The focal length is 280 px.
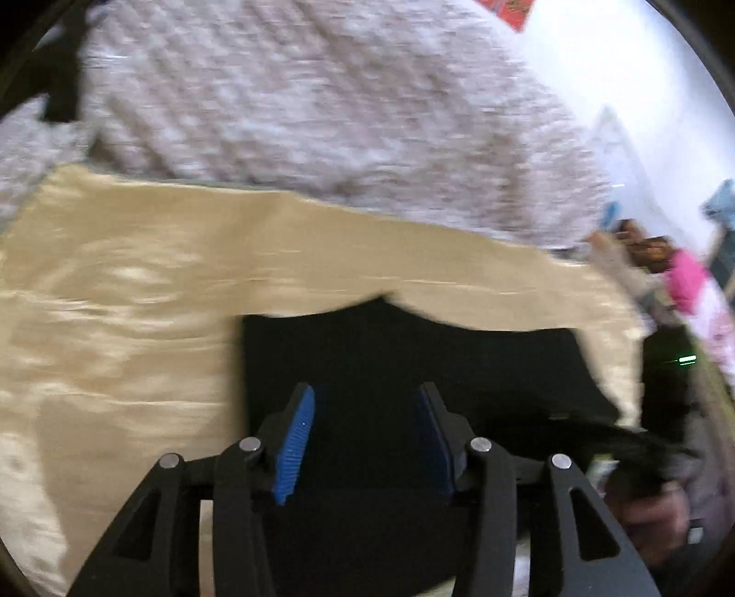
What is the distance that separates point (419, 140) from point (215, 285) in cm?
38.7

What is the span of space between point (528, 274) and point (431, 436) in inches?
18.42

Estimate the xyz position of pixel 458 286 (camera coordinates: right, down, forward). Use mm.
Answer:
(119, -34, 339)

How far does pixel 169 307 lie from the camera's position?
0.186 meters

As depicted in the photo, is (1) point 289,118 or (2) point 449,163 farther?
(2) point 449,163

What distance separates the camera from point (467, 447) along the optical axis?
2.94 inches

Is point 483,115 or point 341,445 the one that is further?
point 483,115

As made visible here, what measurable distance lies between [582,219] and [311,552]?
1.051m

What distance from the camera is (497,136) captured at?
416mm

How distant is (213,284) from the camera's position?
0.219 meters

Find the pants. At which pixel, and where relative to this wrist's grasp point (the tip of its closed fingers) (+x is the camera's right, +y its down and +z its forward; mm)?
[413, 358], offset (40, 1, 90)

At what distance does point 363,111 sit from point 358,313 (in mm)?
343

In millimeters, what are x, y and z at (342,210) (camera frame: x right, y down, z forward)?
(-30, -152, 398)

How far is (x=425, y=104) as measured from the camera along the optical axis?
362 mm

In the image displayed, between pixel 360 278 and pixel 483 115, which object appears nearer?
pixel 360 278

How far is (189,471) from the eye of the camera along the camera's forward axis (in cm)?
6.5

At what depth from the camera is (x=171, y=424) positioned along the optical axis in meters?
0.127

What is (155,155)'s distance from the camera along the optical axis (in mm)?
280
